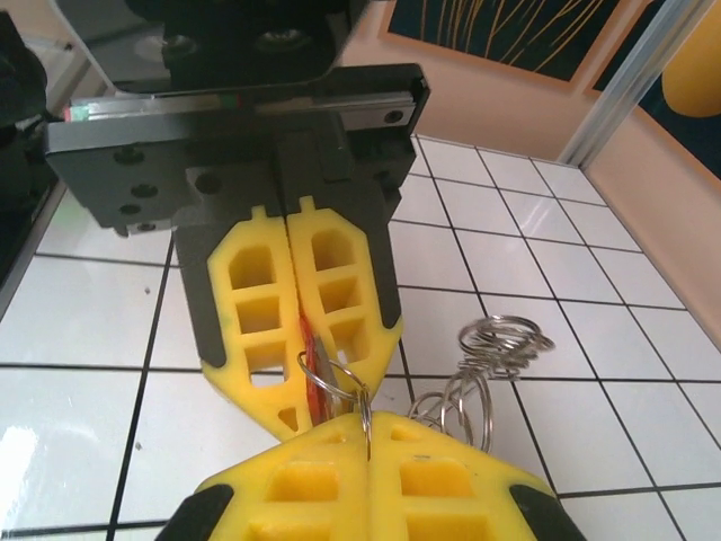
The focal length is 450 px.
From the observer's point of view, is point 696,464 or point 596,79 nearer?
point 696,464

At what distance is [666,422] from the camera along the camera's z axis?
413 millimetres

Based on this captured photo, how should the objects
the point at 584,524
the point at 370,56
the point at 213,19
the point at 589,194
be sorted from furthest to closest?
the point at 589,194 > the point at 370,56 > the point at 584,524 > the point at 213,19

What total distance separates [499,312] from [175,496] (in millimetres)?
329

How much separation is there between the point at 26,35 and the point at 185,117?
63.5cm

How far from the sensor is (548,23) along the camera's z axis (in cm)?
62.7

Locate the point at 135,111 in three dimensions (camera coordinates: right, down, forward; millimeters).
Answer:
(-55, -40, 108)

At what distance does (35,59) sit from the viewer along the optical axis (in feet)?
1.02

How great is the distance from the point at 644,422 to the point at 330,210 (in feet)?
1.40

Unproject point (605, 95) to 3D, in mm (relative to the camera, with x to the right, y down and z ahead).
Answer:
(397, -291, 713)

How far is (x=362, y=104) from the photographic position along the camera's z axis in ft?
0.42

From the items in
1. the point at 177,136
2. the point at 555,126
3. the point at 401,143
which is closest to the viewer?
the point at 177,136

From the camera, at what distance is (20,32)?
1.805 feet

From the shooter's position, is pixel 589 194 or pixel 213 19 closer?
pixel 213 19

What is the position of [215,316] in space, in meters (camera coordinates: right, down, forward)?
(-0.034, 0.010, 0.105)

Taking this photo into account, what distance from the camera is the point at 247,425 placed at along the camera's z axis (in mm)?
305

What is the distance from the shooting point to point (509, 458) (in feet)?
1.13

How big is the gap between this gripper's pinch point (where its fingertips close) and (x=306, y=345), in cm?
2.8

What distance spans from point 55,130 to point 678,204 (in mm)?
735

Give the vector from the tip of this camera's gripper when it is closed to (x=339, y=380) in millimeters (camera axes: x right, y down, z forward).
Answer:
(-7, -8, 19)

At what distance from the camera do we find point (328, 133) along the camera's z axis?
118 mm

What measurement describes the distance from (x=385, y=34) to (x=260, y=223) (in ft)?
1.95

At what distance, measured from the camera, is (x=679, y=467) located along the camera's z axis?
382 mm

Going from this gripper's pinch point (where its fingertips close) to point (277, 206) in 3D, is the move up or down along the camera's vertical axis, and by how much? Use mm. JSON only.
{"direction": "up", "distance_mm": 52}

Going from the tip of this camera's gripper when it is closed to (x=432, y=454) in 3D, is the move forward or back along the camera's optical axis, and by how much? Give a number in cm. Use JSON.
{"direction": "back", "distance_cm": 2.1}

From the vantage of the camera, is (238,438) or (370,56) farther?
(370,56)
